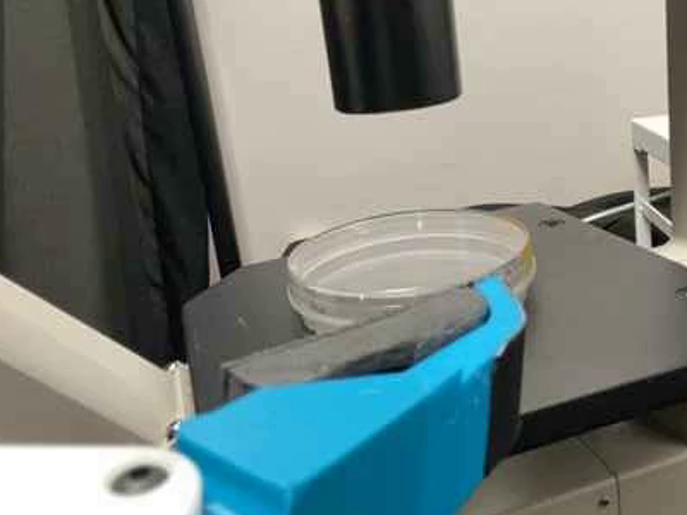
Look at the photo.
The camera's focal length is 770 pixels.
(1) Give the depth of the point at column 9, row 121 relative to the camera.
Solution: 29.9 inches
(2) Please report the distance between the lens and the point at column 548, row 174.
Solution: 37.6 inches
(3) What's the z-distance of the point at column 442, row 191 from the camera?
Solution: 38.2 inches
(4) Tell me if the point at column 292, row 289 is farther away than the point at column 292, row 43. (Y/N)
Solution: N
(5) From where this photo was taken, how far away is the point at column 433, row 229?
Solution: 12.2 inches
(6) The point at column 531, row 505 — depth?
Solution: 10.0 inches
